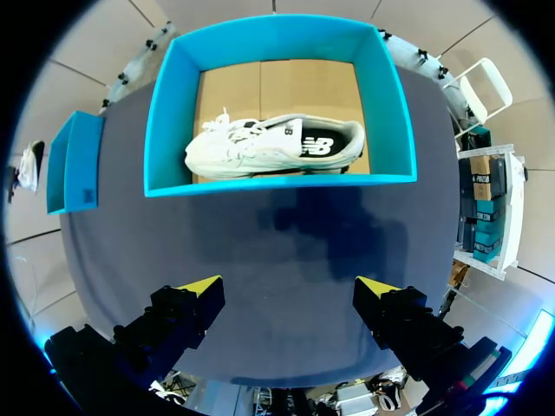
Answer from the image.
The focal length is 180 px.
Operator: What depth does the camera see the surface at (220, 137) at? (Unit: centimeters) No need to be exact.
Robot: Approx. 24 cm.
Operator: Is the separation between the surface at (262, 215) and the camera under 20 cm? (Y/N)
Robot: N.
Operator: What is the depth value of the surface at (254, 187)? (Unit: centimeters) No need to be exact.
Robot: Approx. 21 cm.
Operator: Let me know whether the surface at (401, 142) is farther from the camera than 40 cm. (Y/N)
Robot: N.
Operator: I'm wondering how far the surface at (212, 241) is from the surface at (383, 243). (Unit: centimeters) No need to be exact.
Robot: Approx. 36 cm.
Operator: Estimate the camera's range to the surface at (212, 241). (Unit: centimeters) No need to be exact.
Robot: Approx. 34 cm.
